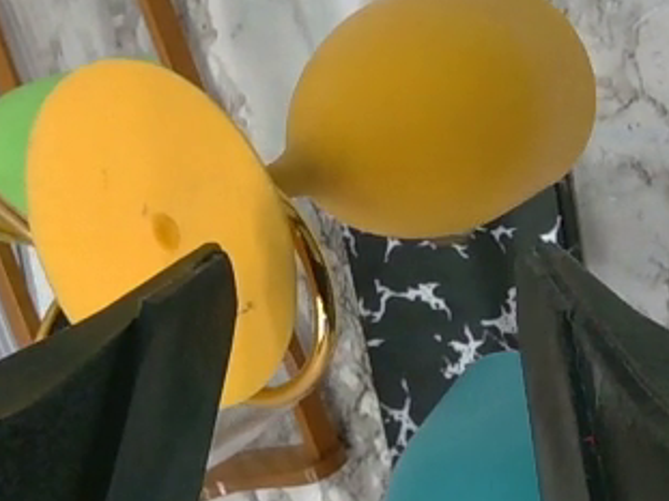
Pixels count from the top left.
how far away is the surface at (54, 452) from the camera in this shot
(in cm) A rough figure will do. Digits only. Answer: 8
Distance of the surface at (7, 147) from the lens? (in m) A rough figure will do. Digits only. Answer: 0.35
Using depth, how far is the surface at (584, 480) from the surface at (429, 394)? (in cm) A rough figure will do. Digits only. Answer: 42
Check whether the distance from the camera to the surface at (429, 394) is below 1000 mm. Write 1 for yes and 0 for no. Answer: 1
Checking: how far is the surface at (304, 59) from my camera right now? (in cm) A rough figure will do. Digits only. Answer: 51
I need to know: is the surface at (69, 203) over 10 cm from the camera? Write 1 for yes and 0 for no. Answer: 1
